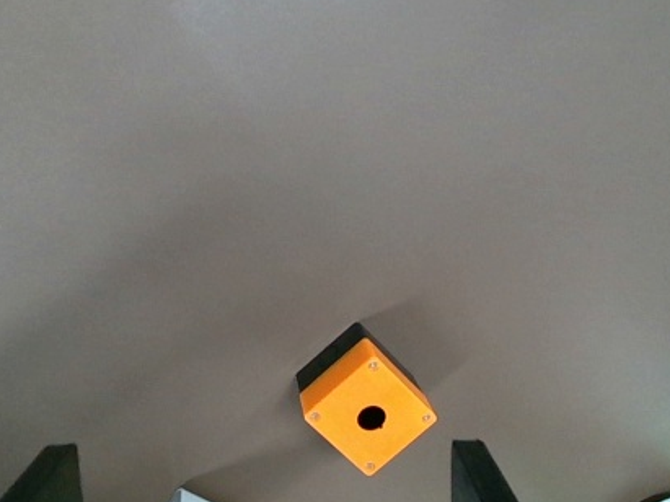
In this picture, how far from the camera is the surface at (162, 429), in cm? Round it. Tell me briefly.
About 52 cm from the camera.

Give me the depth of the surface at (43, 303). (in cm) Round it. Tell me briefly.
Maybe 47 cm.

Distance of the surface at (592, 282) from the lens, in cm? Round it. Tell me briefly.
Approximately 54 cm.

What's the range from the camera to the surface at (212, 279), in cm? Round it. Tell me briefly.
It's 48 cm away.

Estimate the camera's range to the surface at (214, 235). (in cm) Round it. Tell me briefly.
47 cm or so.

